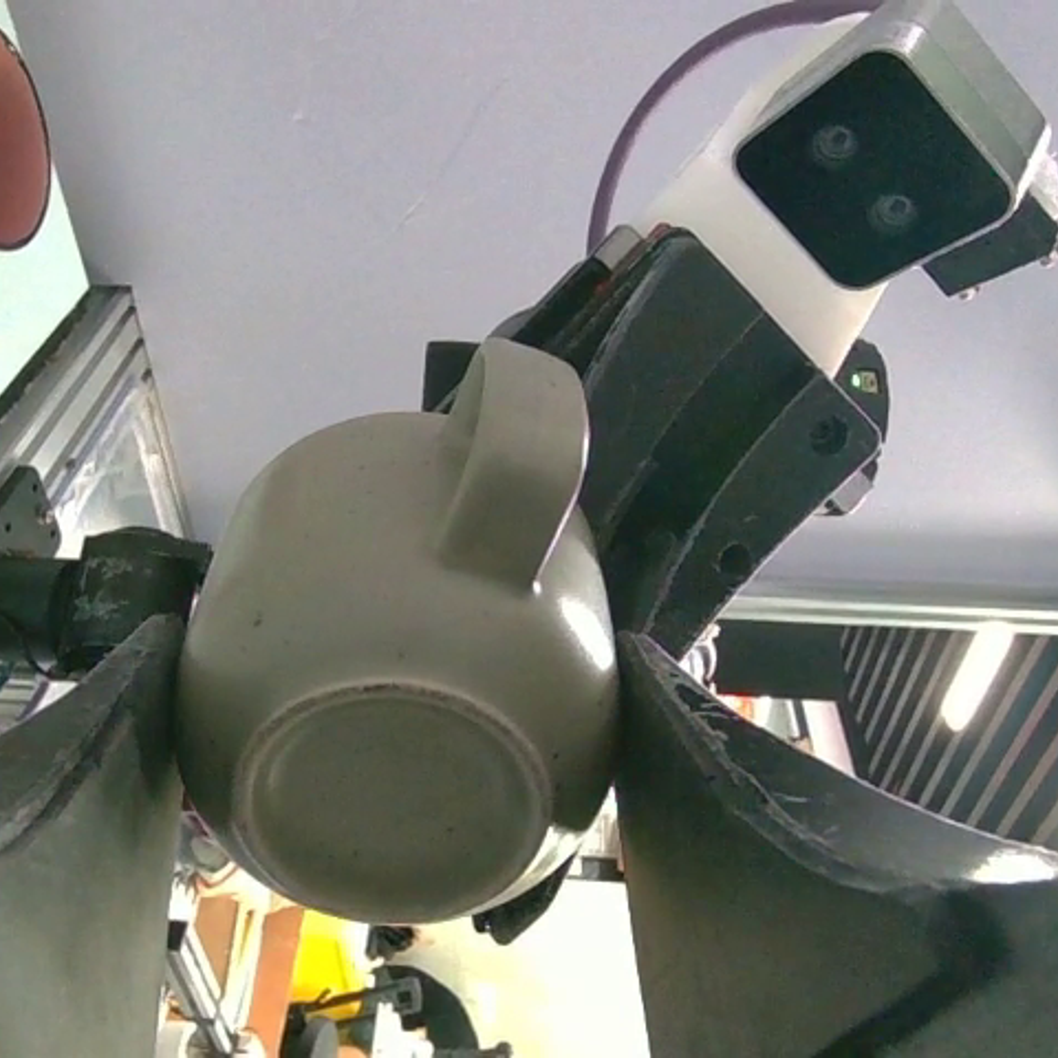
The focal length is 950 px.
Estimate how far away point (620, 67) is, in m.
0.615
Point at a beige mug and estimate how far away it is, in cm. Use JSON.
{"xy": [395, 666], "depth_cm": 10.3}
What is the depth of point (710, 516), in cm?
18.0
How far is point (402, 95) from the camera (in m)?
0.643
